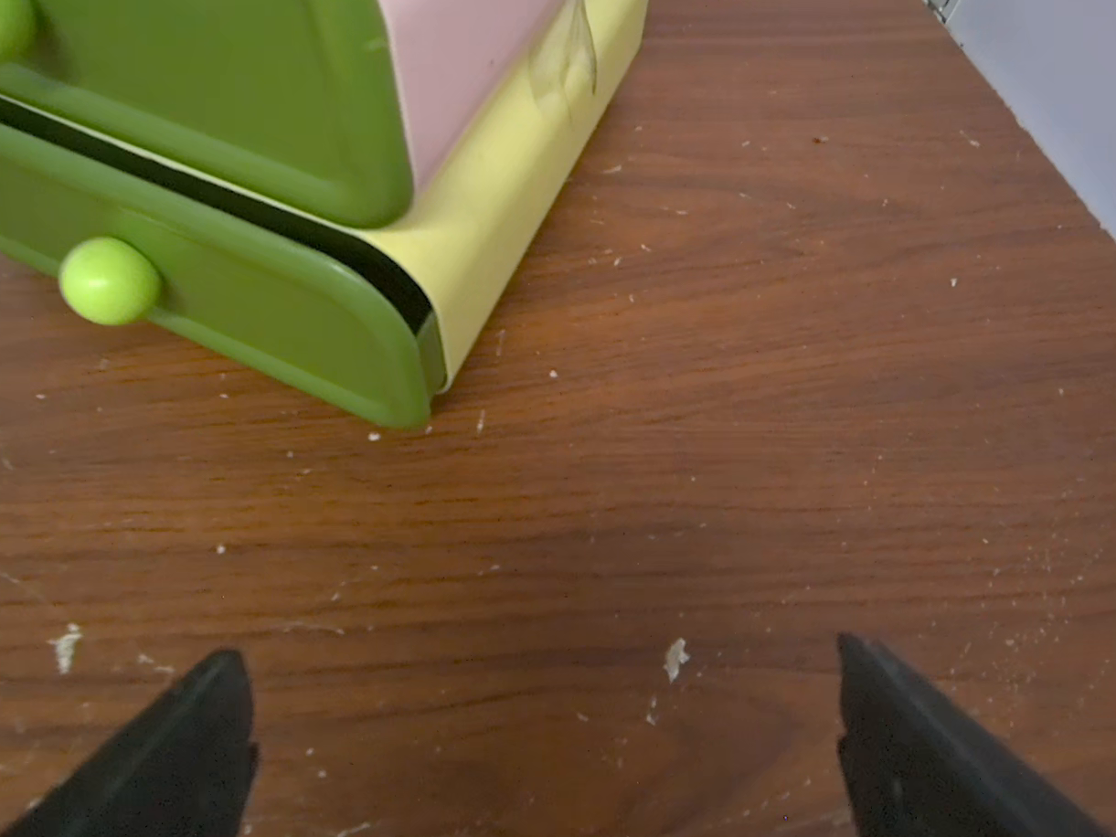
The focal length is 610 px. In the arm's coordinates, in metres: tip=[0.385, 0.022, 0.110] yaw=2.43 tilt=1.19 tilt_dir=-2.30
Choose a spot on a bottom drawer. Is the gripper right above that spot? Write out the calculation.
Bottom drawer: pixel (228, 296)
Going straight down, the gripper lands at: (508, 774)
Error right in the image ≈ -0.087 m
Error up in the image ≈ 0.099 m
Image right, in the arm's axes = (cos(yaw), sin(yaw)) = (cos(2.43), sin(2.43)) = (-0.757, 0.653)
Image up, in the arm's axes = (-sin(yaw), cos(yaw)) = (-0.653, -0.757)
Move = error right · image right + error up · image up = -0.087 · (-0.757, 0.653) + 0.099 · (-0.653, -0.757) = (0.001, -0.132) m
Target = tip + move = (0.385, 0.022) + (0.001, -0.132) = (0.386, -0.110) m
Distance to move = √(0.001² + (-0.132)²) = 0.132 m
Lined up (within 0.02 m)? 0.132 ≥ 0.02, so no
